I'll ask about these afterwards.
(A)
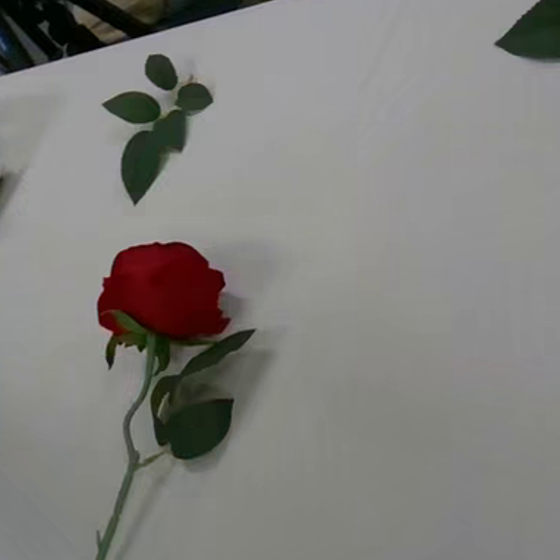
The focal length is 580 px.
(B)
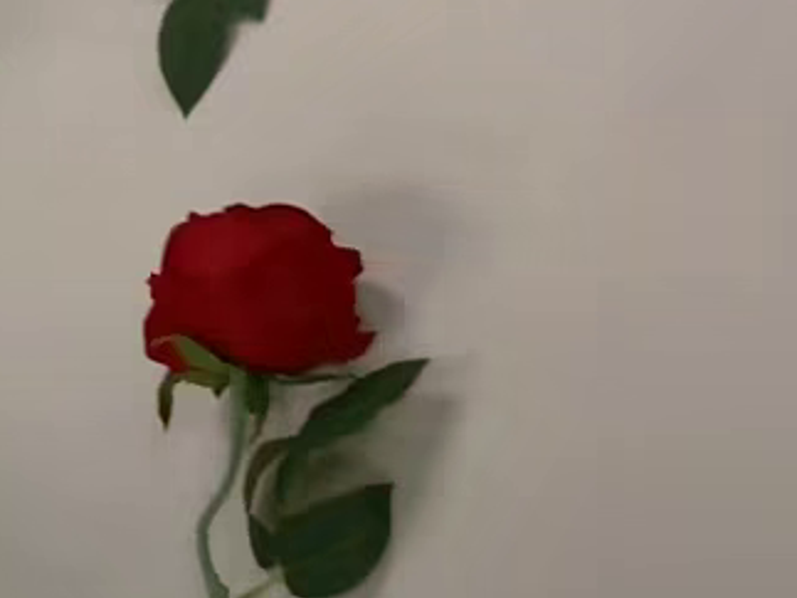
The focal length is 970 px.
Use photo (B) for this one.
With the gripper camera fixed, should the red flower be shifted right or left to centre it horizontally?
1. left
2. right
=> 2
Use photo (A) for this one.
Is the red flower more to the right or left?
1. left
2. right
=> 1
